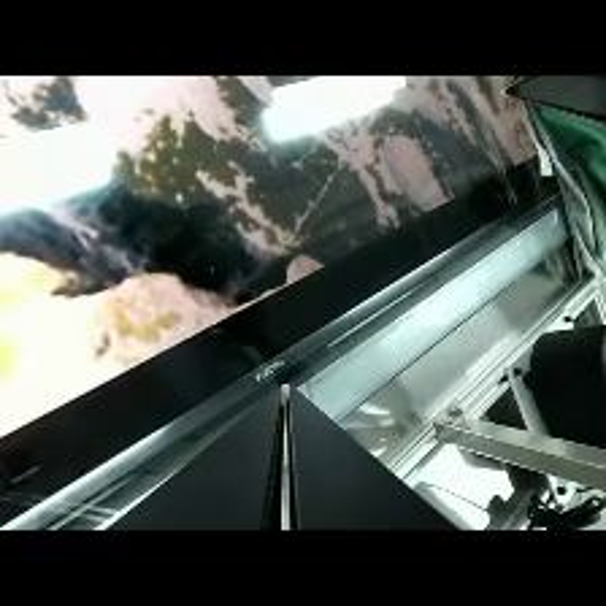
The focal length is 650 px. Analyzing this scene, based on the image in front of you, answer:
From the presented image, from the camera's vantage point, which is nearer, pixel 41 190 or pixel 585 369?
pixel 41 190

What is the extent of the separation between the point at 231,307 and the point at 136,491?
0.467 ft

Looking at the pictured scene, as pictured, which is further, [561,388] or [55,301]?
[561,388]

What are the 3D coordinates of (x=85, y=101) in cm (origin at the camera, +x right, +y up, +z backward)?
(-12.6, 13.6, -41.6)

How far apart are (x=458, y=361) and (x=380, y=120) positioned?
236 mm

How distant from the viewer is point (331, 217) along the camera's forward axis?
546 millimetres

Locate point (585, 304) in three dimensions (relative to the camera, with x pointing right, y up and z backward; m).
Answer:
(0.343, 0.010, -0.736)

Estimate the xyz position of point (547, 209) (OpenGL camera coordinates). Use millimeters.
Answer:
(307, 120, -753)

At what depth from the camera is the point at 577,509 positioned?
2.092 ft

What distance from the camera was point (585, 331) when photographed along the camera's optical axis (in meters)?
0.621

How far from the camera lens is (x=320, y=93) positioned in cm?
55.9

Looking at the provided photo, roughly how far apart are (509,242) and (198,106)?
378mm

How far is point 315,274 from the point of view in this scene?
52.3 cm

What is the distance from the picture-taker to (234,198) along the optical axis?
0.482m

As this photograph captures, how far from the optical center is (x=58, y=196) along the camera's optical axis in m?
0.394

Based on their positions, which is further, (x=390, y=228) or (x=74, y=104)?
(x=390, y=228)

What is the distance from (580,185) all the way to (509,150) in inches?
3.51

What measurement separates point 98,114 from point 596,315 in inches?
23.73

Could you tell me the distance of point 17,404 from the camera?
0.362 m

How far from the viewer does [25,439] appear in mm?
362
